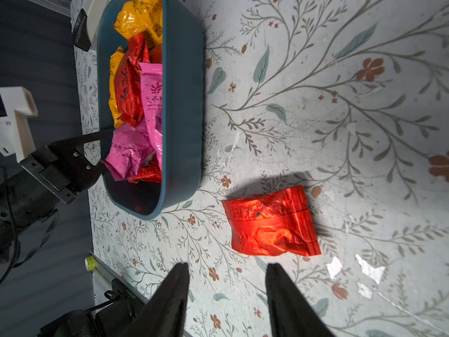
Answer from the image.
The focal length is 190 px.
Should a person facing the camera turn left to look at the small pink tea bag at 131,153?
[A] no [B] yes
[A] no
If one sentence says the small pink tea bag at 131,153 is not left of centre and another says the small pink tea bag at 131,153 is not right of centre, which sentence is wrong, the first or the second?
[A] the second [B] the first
[B] the first
